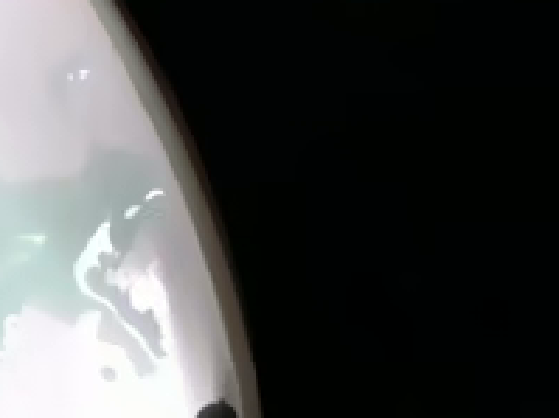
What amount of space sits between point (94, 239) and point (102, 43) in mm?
21

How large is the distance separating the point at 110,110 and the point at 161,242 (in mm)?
15

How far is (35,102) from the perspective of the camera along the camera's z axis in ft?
0.308

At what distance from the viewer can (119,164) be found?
3.68 inches

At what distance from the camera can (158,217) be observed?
3.70 inches

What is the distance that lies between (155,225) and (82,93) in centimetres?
1.5

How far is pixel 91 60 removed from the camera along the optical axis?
0.091 m

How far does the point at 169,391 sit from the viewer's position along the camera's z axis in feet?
0.324

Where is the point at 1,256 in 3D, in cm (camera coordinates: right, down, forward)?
(-3.1, 0.5, 10.1)

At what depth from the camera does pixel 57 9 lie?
3.56 inches

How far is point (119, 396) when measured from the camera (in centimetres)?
10.1

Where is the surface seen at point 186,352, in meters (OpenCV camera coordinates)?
(-0.010, 0.015, 0.097)

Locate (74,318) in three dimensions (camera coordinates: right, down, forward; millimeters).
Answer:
(-23, 12, 100)

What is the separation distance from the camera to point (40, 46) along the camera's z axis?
92mm

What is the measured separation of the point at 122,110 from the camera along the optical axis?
0.092 meters
